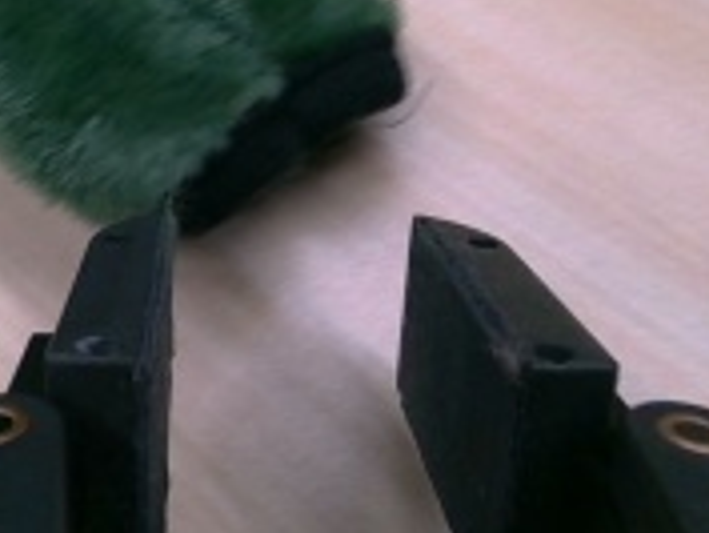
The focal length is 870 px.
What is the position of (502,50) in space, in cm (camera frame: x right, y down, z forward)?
(2.4, -3.5, 14.7)

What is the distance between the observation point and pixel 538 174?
137 mm

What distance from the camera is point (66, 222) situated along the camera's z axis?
0.427 ft

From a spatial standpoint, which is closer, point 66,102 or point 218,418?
point 66,102

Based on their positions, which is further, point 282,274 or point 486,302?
point 282,274

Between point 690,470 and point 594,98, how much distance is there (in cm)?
8.8

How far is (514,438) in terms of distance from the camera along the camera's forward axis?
0.237 ft

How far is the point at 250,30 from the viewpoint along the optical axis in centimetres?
11.0

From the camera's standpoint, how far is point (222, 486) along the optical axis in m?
0.12

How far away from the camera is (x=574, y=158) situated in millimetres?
139

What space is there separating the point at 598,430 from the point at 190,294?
0.07 m

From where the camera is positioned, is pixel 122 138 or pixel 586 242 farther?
pixel 586 242

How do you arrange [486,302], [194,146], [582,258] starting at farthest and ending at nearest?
[582,258] → [194,146] → [486,302]

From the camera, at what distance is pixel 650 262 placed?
13.2 cm

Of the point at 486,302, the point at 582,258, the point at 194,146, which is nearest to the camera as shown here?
the point at 486,302

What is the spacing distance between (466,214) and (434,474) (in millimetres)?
54

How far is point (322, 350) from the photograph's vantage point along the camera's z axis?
12.4cm

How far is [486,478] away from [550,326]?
1.4 centimetres

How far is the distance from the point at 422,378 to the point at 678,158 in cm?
6.9

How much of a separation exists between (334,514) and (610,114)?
0.246 ft

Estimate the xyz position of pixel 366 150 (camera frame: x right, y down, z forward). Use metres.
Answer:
(0.001, -0.018, 0.138)

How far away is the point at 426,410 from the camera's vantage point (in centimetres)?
9.2

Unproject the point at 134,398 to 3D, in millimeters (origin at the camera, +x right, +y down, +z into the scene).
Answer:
(-17, 10, 67)
